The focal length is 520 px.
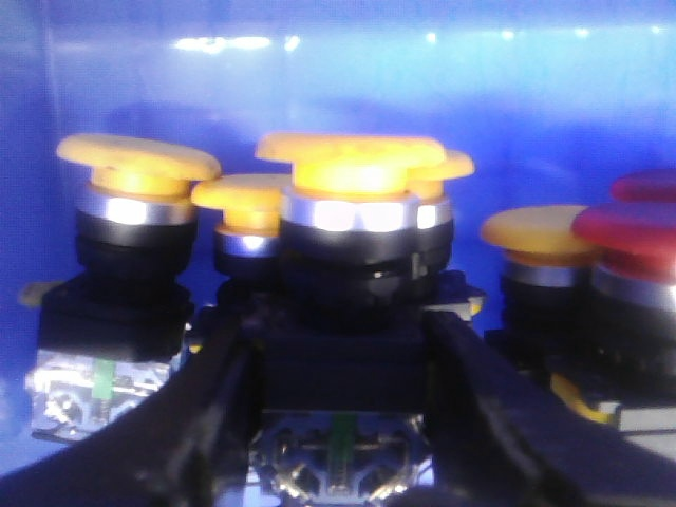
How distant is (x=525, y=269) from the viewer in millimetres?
134

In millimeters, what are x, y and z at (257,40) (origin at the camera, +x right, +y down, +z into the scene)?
(-24, -55, 151)

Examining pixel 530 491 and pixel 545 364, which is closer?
pixel 530 491

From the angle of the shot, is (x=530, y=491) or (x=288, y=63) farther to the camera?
(x=288, y=63)

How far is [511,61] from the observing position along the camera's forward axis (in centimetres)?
15.2

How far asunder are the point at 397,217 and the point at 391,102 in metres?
0.07

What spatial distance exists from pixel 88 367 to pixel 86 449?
0.232ft

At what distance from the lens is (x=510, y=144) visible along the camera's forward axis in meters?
0.16

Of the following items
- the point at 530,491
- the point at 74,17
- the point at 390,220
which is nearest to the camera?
the point at 530,491

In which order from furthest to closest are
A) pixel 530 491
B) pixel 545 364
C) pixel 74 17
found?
pixel 74 17 > pixel 545 364 > pixel 530 491

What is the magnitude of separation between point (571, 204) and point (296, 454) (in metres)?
0.11

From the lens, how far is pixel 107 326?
12.8 centimetres

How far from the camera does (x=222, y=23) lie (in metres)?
0.15

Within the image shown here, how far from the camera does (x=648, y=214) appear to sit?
107mm

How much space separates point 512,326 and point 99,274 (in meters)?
0.11

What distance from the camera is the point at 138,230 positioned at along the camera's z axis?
125 mm

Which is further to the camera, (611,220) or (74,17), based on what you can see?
(74,17)

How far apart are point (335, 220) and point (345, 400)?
0.04m

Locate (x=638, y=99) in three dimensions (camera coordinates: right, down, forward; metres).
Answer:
(0.089, -0.039, 0.155)

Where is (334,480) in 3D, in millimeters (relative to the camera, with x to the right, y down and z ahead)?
(-1, 52, 109)

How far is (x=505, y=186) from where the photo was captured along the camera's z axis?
159mm

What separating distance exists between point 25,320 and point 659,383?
0.504 feet

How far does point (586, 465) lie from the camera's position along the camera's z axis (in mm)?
62
